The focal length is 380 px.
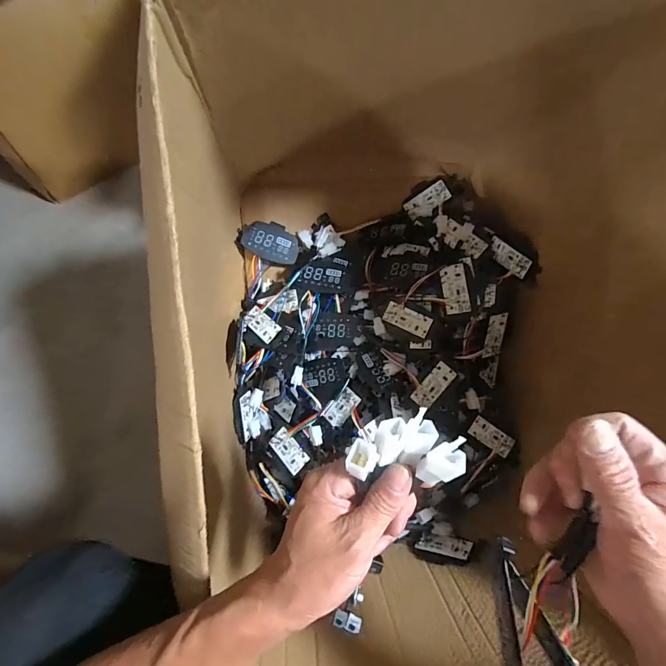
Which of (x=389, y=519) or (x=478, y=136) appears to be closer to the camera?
(x=389, y=519)

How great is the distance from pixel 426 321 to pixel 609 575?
45.5 centimetres

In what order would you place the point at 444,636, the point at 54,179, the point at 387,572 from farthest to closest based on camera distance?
1. the point at 54,179
2. the point at 387,572
3. the point at 444,636

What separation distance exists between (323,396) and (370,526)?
44.9cm

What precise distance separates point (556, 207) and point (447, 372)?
300 mm

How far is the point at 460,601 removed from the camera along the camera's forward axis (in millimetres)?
505

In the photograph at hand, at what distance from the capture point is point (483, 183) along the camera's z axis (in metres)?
0.684

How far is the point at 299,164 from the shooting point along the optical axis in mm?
734

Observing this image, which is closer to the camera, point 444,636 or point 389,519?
point 389,519

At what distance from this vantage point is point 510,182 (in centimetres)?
62.5

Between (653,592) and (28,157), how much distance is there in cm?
141.4

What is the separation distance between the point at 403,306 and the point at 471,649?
0.472 m

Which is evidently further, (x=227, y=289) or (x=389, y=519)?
(x=227, y=289)

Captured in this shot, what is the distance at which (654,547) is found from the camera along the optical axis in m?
0.208

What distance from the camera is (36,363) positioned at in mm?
1019

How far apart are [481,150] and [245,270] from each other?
0.465 m

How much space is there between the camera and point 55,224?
1.151 m

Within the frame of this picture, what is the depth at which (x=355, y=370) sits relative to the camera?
0.687 meters

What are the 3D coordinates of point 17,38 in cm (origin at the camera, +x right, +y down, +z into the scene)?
(-72.3, -67.4, 88.0)

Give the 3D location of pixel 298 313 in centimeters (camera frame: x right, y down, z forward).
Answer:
(-6.0, -3.5, 67.5)

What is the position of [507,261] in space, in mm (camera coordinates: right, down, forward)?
(294, -120, 646)

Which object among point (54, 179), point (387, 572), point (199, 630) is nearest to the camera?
point (199, 630)

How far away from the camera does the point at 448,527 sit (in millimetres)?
617
